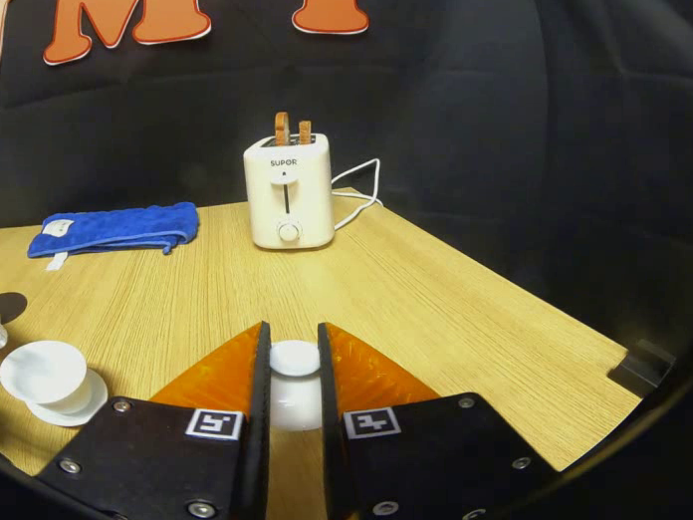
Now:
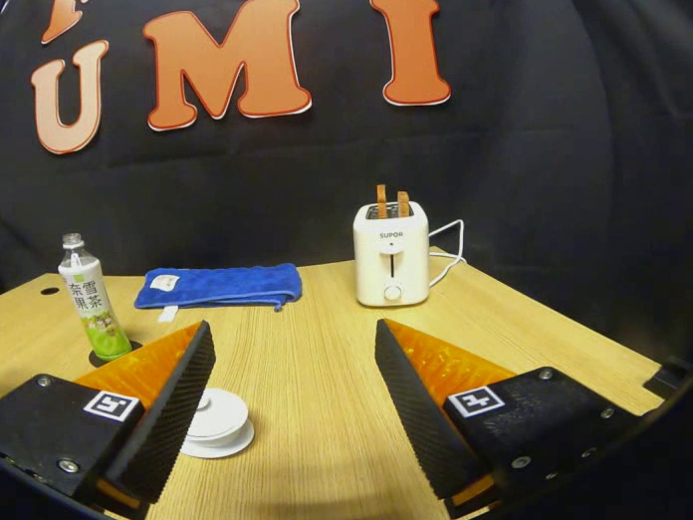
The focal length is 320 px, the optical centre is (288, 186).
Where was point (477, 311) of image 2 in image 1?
[389, 256]
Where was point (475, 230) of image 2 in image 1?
[393, 171]
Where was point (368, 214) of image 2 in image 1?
[266, 143]
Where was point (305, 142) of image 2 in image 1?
[203, 70]
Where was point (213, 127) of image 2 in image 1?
[107, 57]
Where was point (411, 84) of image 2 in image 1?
[324, 12]
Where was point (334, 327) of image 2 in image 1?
[223, 273]
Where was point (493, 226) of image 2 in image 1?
[413, 168]
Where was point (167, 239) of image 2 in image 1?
[63, 183]
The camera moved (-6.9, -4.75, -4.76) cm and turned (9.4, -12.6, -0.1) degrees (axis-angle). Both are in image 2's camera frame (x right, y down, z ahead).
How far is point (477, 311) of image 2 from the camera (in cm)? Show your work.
Same point in image 1: (389, 256)
Lens distortion: too large to triangulate
Depth by eye ~ 39.1 cm
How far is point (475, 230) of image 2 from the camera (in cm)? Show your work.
Same point in image 1: (393, 171)
Lens distortion: too large to triangulate
Depth by eye ~ 69.0 cm
